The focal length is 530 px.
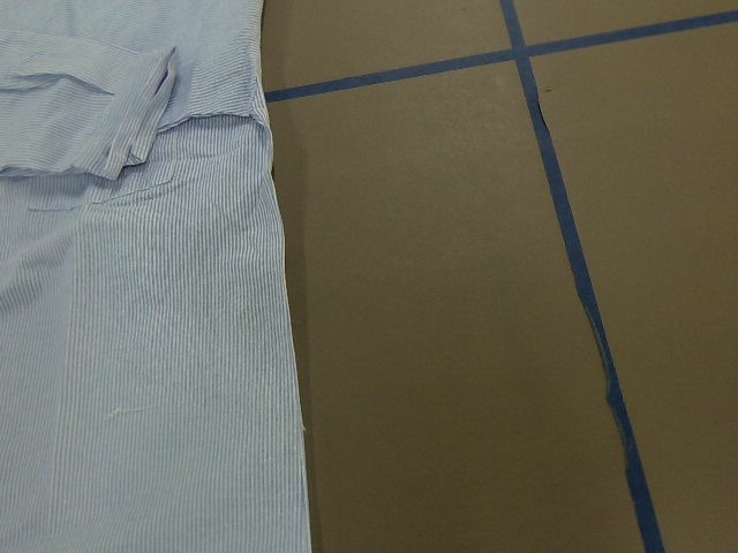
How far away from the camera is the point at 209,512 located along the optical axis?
12.04 inches

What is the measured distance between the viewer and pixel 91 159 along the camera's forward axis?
0.385 m

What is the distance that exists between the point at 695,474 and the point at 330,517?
0.662 ft

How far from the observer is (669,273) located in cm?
32.8

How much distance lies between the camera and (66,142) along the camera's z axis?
40.0 cm

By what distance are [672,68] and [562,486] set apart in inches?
11.74

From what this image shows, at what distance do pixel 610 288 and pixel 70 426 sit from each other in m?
0.346

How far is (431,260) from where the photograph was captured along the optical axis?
0.348 metres

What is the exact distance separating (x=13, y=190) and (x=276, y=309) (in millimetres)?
228

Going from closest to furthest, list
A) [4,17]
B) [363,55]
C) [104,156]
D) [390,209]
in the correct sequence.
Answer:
[390,209] → [104,156] → [363,55] → [4,17]

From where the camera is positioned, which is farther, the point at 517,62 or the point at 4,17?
the point at 4,17

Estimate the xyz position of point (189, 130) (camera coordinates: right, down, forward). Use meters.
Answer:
(-0.136, -0.109, 0.401)

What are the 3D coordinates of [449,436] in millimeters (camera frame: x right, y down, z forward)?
(46, 94, 310)

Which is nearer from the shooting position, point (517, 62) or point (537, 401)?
point (537, 401)

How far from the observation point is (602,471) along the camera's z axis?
0.964 feet

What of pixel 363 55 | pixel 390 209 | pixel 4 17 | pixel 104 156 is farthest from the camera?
pixel 4 17

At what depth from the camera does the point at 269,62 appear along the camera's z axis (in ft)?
1.381

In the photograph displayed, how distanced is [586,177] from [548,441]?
17.4cm

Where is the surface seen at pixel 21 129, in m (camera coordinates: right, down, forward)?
(-0.269, -0.112, 0.409)

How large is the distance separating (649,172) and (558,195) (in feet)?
0.202

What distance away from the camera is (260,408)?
0.324 m

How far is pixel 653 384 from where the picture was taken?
307mm

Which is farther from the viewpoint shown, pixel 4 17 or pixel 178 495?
pixel 4 17
